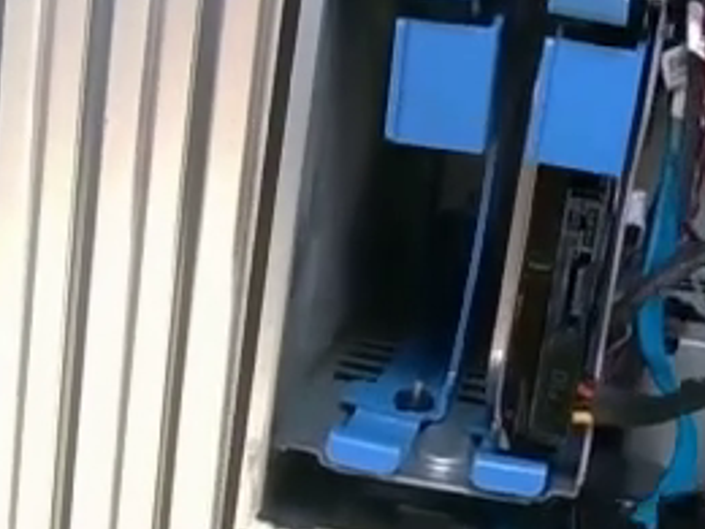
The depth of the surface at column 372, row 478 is 244 mm.
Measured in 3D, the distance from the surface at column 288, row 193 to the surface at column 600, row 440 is 96 mm.
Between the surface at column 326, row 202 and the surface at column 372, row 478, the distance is 65 mm.
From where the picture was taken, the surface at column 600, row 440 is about 253 mm away.
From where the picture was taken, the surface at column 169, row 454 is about 418 mm away.
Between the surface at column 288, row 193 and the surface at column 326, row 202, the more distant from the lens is the surface at column 326, row 202.
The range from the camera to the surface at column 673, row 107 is 286 mm.
